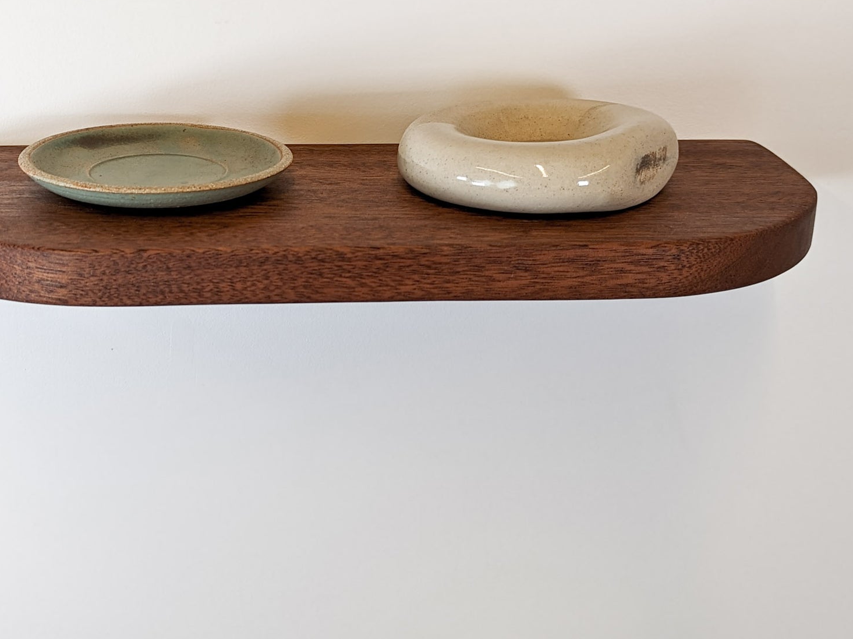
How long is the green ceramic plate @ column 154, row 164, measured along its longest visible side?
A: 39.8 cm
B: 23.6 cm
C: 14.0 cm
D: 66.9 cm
C: 14.0 cm
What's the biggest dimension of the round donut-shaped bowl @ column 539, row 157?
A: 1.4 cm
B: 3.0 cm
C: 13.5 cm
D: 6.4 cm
C: 13.5 cm
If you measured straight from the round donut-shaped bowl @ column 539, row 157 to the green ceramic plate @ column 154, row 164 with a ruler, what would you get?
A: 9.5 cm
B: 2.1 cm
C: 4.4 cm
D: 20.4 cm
D: 20.4 cm
